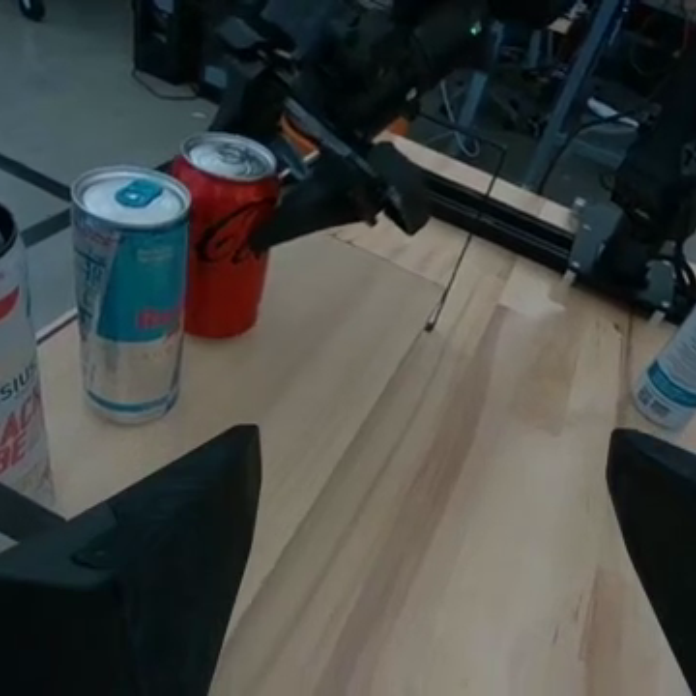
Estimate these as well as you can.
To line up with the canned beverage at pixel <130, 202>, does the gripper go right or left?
left
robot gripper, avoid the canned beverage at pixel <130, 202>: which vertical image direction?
down
